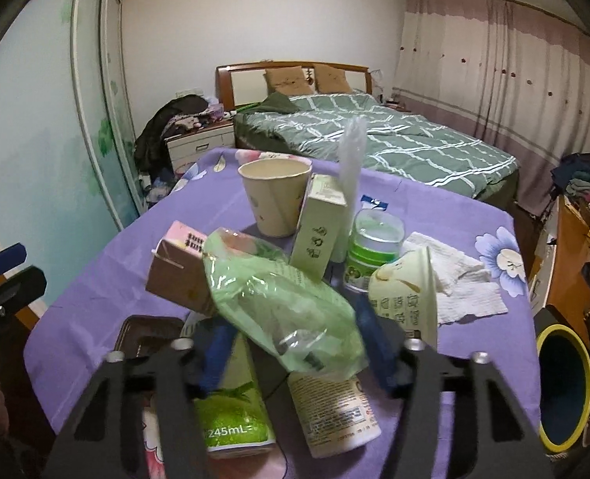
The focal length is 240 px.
How far into the scene is the point at (450, 96), counting from the camera?
2.14 meters
Now find how far the point at (430, 129) is from the point at (305, 210).
1.96 meters
What distance is the point at (298, 432) from the camera at?
0.13 meters
